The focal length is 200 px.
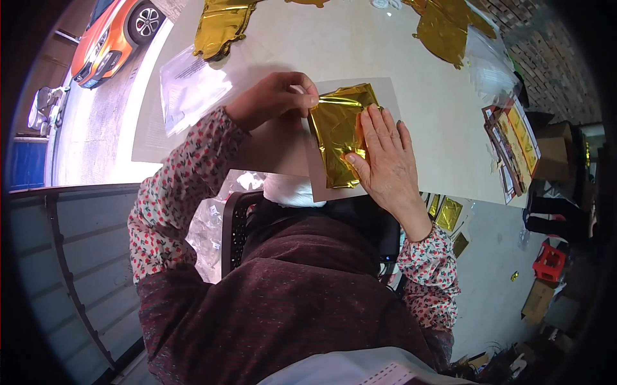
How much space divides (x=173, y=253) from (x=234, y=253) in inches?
10.85

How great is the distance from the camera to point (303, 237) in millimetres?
383

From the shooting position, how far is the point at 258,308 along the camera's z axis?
201 millimetres

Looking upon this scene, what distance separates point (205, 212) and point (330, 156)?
1172 mm

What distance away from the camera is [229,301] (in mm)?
199

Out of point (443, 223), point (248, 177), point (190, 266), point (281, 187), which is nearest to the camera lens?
point (190, 266)

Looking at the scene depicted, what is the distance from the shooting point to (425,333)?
19.2 centimetres

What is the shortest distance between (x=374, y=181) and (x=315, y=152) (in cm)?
9.9

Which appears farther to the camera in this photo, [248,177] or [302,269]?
[248,177]

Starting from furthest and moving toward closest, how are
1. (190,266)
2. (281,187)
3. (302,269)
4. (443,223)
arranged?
1. (443,223)
2. (281,187)
3. (302,269)
4. (190,266)

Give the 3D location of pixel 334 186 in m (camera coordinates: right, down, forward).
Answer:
(0.033, -0.008, 0.288)

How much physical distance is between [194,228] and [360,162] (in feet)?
4.320

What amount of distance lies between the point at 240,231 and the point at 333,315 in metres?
0.351

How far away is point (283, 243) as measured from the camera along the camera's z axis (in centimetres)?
36.9

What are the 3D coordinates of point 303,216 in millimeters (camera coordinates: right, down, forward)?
(-20, 60, 468)

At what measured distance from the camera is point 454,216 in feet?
2.446

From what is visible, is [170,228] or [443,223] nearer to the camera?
[170,228]

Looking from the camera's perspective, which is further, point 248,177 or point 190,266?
point 248,177

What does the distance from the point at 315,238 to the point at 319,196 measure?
11.8 cm

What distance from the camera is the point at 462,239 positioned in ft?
2.495

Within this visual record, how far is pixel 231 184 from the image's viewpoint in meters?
1.132

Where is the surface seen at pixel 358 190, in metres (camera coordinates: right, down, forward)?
(0.072, -0.001, 0.297)

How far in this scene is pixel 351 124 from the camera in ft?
0.930
